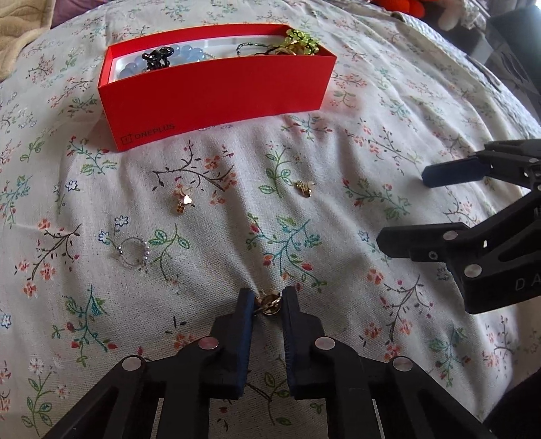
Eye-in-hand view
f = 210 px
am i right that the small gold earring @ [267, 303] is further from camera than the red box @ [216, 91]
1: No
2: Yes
1
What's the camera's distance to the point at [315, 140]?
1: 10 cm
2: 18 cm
2
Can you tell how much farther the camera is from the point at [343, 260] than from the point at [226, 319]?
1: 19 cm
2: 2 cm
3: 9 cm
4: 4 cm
4
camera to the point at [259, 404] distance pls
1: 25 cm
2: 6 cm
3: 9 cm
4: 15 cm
3
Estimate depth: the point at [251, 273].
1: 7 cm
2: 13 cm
2
